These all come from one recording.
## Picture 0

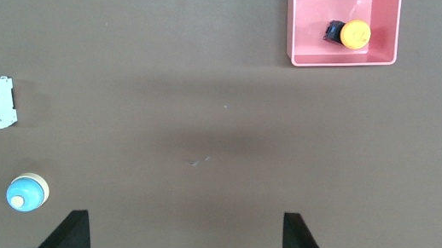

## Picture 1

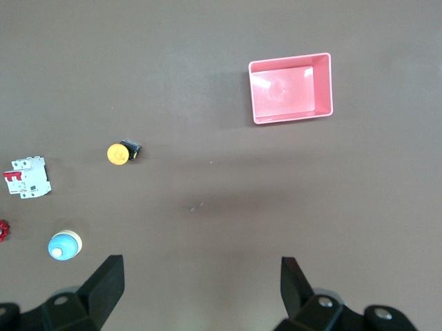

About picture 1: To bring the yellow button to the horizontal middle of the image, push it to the right.
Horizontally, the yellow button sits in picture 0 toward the right.
